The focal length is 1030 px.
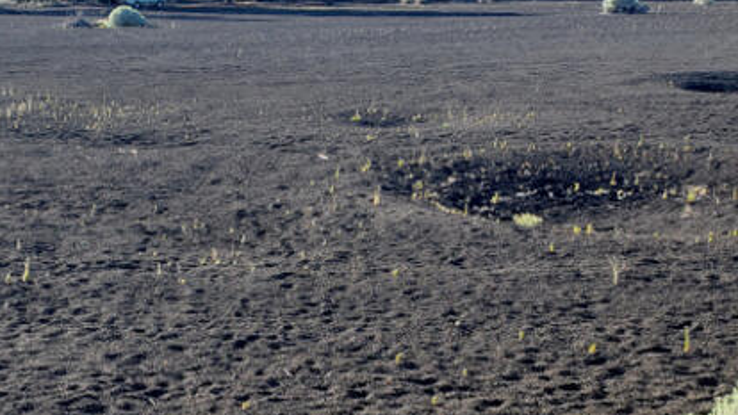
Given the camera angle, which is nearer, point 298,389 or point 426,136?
point 298,389

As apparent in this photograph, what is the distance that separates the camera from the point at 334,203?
10622 millimetres

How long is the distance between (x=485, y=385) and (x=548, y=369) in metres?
0.49

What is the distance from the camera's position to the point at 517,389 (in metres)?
6.08

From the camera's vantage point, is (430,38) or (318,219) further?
(430,38)

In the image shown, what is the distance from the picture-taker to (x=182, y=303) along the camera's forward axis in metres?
7.65

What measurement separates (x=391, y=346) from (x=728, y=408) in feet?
9.71

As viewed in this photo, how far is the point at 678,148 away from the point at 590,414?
7.95 meters

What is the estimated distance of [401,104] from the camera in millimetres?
17472

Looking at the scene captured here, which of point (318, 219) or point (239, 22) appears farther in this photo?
point (239, 22)

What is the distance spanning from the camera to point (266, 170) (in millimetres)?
12323

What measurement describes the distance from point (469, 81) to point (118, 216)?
1160cm

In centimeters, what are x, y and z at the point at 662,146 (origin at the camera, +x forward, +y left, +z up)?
(1311, -364, 73)

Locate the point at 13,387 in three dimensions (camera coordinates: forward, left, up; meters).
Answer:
(5.96, 2.12, -1.07)

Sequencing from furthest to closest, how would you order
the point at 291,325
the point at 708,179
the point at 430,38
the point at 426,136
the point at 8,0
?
the point at 8,0
the point at 430,38
the point at 426,136
the point at 708,179
the point at 291,325

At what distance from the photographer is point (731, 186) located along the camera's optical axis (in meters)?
11.5

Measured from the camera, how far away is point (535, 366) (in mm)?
6455

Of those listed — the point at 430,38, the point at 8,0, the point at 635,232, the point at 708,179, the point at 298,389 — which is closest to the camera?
the point at 298,389

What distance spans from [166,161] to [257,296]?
5449mm

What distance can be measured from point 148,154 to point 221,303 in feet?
20.0

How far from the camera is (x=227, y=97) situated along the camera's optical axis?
1891 centimetres

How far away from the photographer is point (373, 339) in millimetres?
6917

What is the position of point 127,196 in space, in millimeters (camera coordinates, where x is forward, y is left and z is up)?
(11033, 2611, 110)
